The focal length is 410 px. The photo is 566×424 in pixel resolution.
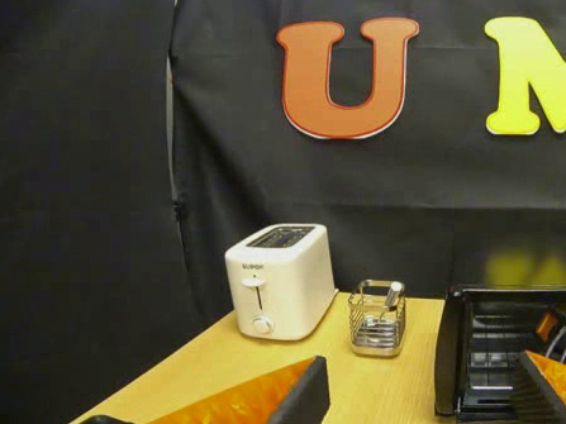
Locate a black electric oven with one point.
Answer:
(512, 320)

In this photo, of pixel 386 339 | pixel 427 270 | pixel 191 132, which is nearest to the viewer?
pixel 386 339

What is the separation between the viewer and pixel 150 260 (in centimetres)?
86.6

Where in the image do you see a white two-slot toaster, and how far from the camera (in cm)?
[279, 298], 55.7 cm

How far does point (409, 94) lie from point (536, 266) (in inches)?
20.39

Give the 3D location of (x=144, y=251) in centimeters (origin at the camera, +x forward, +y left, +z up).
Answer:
(85.2, 30.9, -9.6)

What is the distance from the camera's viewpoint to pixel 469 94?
0.687 meters

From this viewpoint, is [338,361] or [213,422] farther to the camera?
[338,361]

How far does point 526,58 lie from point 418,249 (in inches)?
19.37

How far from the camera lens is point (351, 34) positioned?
0.764 metres

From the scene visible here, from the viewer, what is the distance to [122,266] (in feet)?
2.639

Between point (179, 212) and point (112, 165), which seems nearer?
point (112, 165)

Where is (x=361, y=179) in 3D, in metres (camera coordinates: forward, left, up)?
(0.790, -0.155, 0.074)

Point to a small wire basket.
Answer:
(377, 318)

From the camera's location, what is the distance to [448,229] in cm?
73.3

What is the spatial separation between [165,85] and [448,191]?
659 millimetres

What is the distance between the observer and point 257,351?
55.5 cm

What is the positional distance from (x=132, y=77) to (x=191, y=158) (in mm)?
251

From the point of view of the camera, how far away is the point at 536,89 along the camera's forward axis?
0.630 m

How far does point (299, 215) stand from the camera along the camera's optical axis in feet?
2.800
